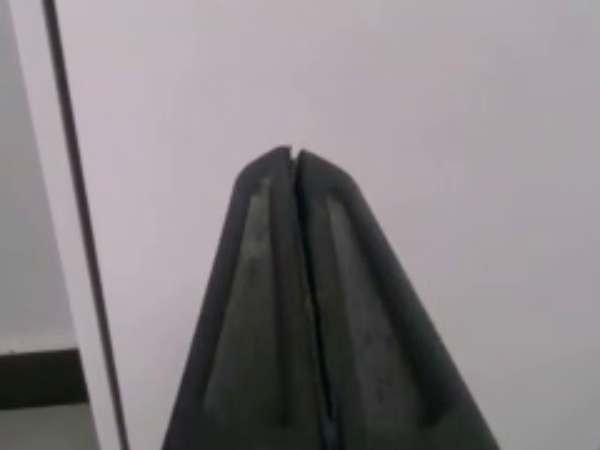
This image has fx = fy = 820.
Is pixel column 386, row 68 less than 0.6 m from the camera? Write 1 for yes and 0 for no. 1
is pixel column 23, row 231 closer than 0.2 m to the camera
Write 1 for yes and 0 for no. 0
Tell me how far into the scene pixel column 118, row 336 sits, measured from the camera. 0.321 m.
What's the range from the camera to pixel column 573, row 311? 0.350 m.
